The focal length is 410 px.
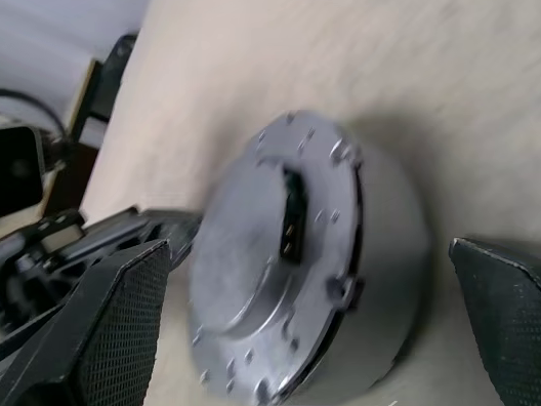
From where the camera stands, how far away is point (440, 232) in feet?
0.35

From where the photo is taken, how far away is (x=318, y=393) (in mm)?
98

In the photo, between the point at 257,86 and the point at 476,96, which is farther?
the point at 257,86

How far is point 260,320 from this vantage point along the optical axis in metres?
0.10

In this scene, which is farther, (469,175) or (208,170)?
(208,170)

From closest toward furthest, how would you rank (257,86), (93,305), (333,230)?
(93,305)
(333,230)
(257,86)

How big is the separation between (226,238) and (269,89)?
0.390ft

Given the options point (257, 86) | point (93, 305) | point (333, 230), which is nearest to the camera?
point (93, 305)

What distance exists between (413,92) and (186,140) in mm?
198

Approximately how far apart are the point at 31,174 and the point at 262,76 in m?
0.13

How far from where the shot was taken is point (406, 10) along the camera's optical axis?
148 millimetres

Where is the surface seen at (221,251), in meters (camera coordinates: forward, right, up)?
(0.123, -0.015, -0.015)

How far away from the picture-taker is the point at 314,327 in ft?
0.30

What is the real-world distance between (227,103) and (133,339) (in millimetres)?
204

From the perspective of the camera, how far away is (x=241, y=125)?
23.3 centimetres

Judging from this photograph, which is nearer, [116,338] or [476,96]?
[116,338]

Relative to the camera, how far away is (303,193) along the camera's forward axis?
103mm

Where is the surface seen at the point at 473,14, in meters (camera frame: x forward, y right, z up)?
(0.122, 0.061, 0.056)

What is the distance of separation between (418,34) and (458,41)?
19mm

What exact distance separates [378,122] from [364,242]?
0.223ft

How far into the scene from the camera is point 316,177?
10.1 cm

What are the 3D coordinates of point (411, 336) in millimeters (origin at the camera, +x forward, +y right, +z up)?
(106, 37, -35)

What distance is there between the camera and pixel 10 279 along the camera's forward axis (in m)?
0.18
